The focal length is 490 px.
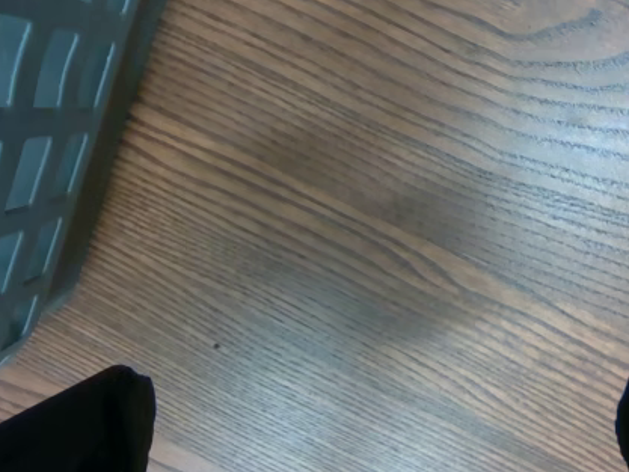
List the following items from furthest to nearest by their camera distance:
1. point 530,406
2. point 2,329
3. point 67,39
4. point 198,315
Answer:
point 198,315, point 530,406, point 2,329, point 67,39

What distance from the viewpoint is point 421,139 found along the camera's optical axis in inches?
8.51

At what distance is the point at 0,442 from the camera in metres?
0.070

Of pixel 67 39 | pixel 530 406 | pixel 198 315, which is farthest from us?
pixel 198 315

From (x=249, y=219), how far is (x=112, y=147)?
71mm

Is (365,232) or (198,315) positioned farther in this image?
(198,315)

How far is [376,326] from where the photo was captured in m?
0.239

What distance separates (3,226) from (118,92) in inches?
2.98

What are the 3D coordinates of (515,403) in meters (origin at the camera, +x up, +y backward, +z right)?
(-0.082, -0.231, 0.098)

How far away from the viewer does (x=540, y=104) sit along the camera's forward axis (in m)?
0.201

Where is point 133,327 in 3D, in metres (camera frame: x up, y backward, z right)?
(-0.047, -0.269, -0.092)

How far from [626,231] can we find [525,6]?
0.108 meters

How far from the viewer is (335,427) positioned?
255 mm

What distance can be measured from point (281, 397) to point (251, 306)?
50mm

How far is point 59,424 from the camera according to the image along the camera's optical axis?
0.078 meters

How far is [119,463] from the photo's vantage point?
0.314ft

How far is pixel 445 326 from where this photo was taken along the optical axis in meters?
0.231

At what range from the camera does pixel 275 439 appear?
264mm

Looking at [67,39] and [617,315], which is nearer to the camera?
[67,39]

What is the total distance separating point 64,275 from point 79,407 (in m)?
0.187

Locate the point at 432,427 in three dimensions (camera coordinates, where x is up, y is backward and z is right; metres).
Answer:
(-0.096, -0.243, 0.059)

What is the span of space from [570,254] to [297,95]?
0.144 meters

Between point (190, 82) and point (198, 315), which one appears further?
point (198, 315)
